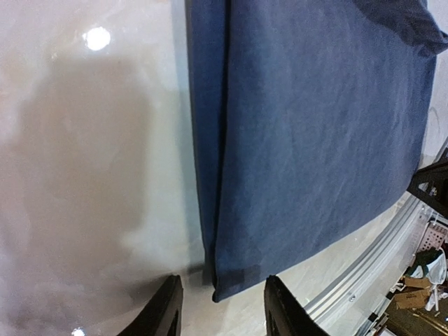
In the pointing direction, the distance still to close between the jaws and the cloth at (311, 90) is 3.7 centimeters.
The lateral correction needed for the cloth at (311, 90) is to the right.
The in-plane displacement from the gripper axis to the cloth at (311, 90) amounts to 3.8 centimeters right and 7.6 centimeters up.
